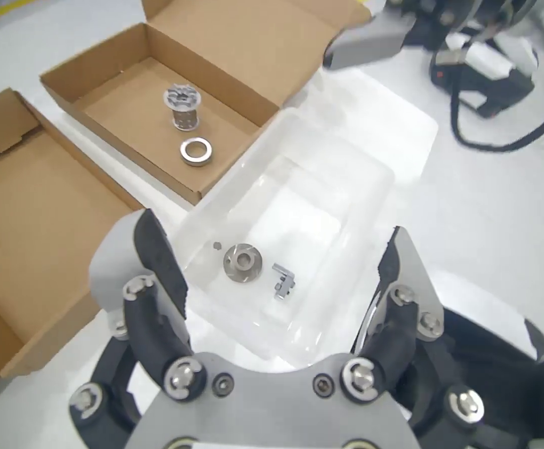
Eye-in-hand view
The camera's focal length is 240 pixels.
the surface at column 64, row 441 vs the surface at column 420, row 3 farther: The surface at column 64, row 441
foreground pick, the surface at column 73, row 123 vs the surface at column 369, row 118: The surface at column 73, row 123
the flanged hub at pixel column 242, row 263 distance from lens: 34.6 cm
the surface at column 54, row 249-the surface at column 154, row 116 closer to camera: The surface at column 54, row 249
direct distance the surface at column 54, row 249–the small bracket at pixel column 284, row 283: 31.8 cm
